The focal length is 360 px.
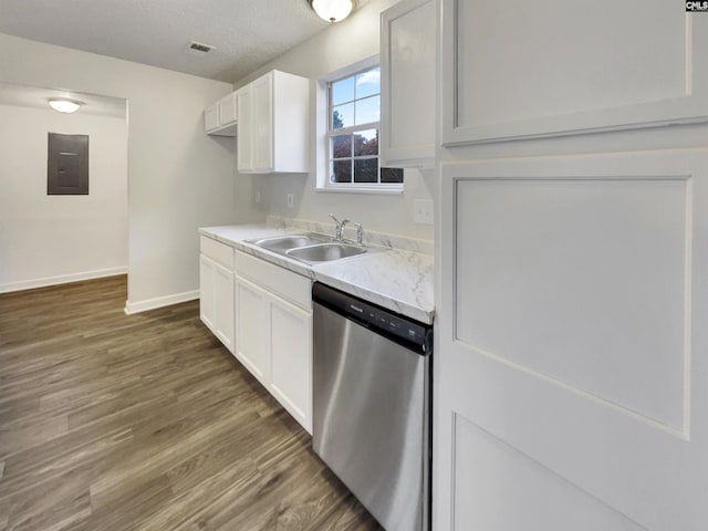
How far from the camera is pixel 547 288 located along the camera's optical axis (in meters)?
0.78

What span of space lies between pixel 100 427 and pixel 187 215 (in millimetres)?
2506

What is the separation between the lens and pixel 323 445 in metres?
1.57

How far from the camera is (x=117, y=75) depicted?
335cm

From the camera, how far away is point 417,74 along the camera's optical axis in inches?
59.1

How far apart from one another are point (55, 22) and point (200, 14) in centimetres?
113

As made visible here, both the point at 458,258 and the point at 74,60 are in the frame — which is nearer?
the point at 458,258

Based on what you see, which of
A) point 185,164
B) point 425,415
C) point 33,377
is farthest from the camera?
point 185,164

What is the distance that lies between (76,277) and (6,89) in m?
2.44

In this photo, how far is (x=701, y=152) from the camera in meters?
0.57

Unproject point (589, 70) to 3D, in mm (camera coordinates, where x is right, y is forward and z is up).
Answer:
(450, 690, 373)

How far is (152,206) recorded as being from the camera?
370 cm

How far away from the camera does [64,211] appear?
4.75 metres

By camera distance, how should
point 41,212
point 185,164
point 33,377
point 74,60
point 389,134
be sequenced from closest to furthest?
point 389,134
point 33,377
point 74,60
point 185,164
point 41,212

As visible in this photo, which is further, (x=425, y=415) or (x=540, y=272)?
(x=425, y=415)

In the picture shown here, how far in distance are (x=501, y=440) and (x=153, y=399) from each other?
207 cm

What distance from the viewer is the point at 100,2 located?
2.38m

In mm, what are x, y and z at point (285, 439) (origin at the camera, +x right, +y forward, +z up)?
(-348, 1847, -892)

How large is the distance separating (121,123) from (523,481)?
6.13 m

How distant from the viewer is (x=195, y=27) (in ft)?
8.82

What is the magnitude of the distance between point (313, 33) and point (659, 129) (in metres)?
2.77

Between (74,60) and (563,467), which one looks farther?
(74,60)

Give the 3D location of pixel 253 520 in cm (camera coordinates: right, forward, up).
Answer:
(-38, 138, -98)
